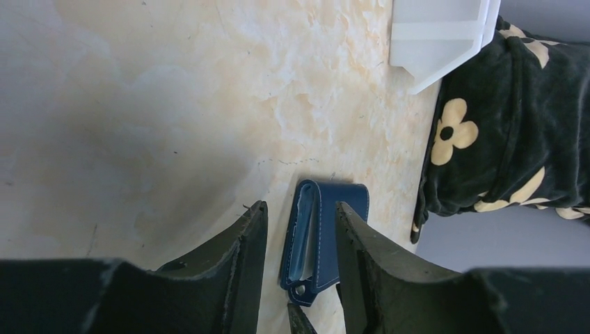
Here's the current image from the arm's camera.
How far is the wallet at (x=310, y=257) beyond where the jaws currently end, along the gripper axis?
roughly 0.2 in
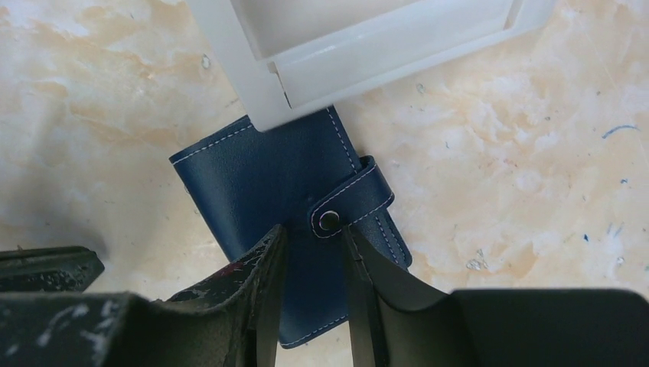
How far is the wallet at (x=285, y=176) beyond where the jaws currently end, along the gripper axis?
roughly 0.6 in
